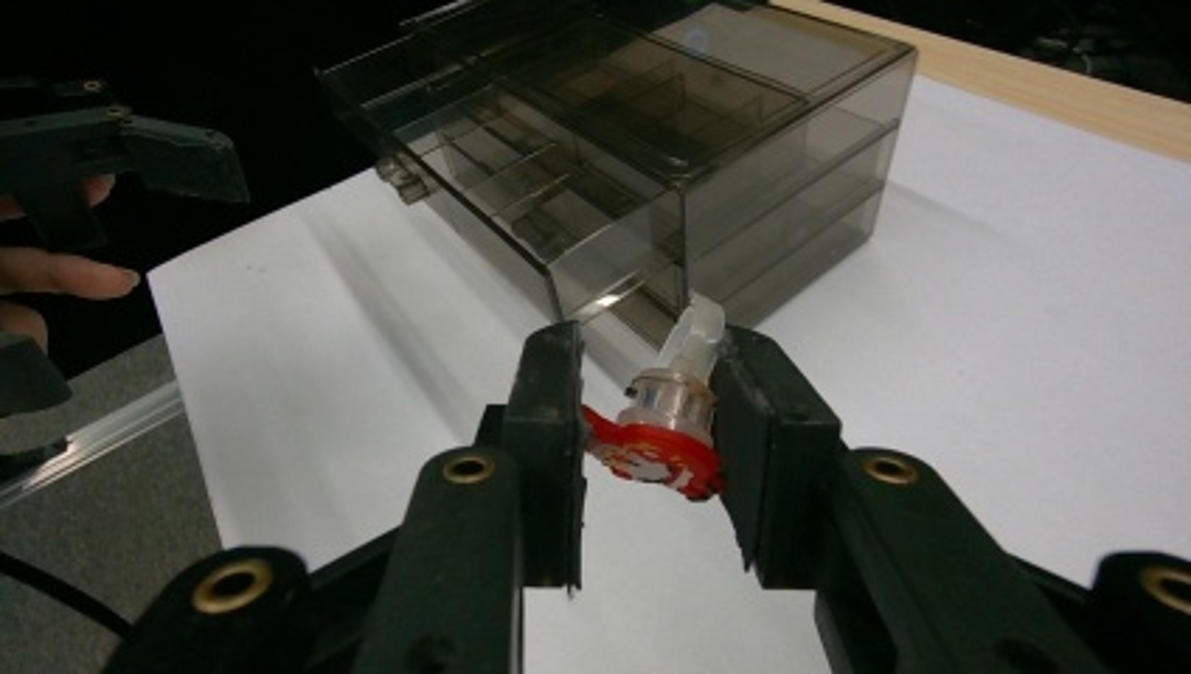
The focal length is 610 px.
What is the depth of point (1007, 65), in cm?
43.9
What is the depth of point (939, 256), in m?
0.306
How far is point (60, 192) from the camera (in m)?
0.208
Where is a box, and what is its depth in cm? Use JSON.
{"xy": [518, 119], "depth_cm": 28.6}
